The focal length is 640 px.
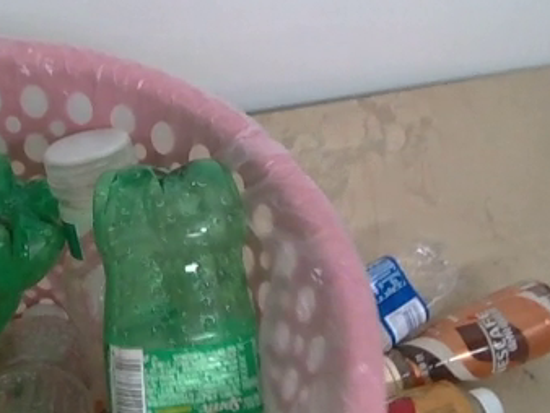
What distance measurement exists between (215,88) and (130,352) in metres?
0.418

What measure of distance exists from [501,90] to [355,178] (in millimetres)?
263

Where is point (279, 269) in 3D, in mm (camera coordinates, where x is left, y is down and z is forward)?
(-1, 25, 260)

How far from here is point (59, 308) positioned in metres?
0.369

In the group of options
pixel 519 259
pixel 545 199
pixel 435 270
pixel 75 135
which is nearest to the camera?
pixel 75 135

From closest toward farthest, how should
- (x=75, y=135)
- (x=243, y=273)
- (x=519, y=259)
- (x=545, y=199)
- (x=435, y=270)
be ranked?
(x=243, y=273) < (x=75, y=135) < (x=435, y=270) < (x=519, y=259) < (x=545, y=199)

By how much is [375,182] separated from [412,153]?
0.221ft

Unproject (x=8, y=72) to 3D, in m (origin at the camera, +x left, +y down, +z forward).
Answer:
(0.120, -0.061, 0.277)

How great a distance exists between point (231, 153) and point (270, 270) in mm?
52

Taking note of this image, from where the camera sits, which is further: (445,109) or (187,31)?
(445,109)

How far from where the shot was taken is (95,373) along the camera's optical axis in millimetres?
319

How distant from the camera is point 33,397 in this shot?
0.286 metres

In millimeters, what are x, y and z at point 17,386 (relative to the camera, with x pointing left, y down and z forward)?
(122, 85, 294)

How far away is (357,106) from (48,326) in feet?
1.438

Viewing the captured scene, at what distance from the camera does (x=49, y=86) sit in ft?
0.922

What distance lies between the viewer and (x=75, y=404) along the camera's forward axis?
300 millimetres

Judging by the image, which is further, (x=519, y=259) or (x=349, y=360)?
(x=519, y=259)

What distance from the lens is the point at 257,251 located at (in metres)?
0.275

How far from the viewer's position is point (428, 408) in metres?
0.428

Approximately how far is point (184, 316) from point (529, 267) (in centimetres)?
45.7

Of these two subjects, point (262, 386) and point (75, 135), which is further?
point (75, 135)

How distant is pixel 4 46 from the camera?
0.895 feet

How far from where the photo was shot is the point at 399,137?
67.4cm
